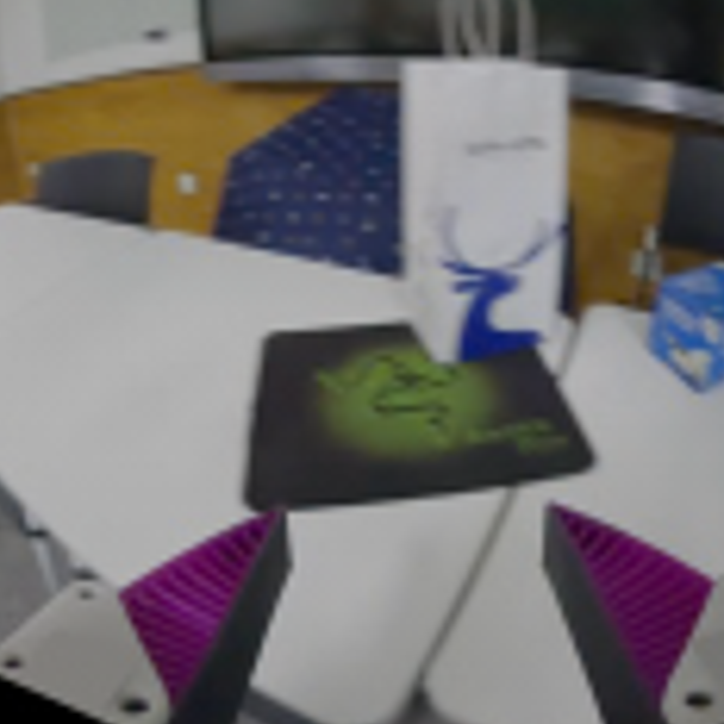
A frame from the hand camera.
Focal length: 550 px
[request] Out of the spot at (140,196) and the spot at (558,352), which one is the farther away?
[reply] spot at (140,196)
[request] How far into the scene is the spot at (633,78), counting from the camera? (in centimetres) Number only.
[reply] 113.5
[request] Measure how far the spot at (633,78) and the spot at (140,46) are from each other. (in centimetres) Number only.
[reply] 197.8
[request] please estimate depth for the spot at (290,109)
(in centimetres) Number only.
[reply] 180.4
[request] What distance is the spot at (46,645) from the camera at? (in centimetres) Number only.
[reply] 8.2
